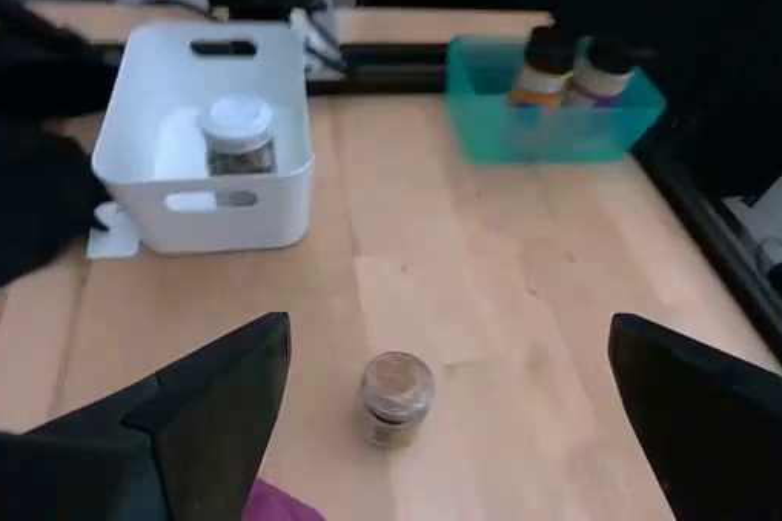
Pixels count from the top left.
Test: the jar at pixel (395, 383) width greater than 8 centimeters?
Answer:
no
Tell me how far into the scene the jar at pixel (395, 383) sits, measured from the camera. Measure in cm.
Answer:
26.2 centimeters
